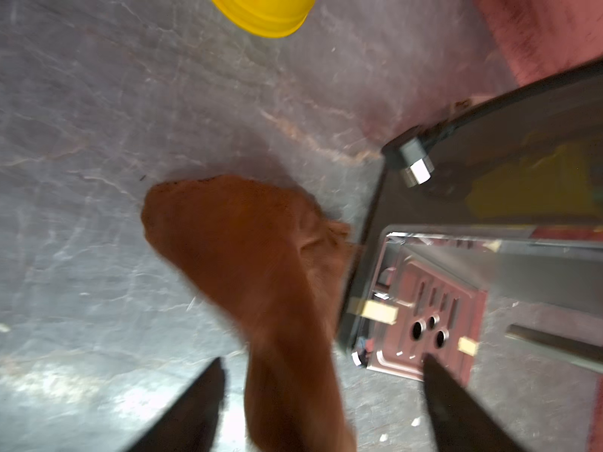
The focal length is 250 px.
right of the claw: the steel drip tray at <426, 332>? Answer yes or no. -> Yes
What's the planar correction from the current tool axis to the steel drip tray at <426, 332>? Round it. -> It's 10 centimeters right and 10 centimeters down.
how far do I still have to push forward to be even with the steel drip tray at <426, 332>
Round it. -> 11 centimeters along the approach axis.
